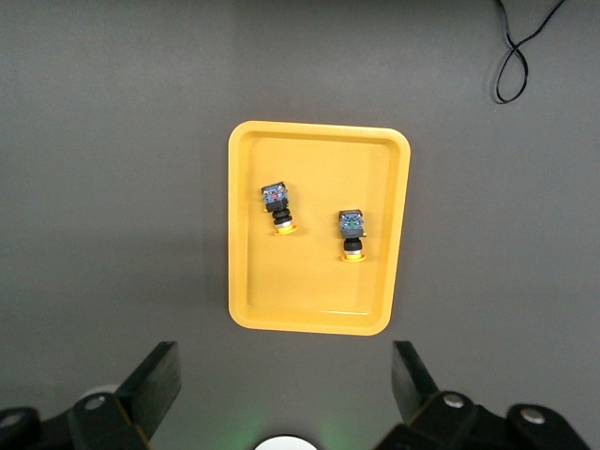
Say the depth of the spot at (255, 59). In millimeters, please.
Approximately 526mm
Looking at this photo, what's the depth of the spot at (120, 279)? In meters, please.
Approximately 0.623m
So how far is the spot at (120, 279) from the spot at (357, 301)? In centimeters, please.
Approximately 40.9cm
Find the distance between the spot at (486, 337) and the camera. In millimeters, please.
Approximately 623mm
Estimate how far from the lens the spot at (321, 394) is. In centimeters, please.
Approximately 66.5cm
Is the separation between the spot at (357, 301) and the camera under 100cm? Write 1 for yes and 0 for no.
1
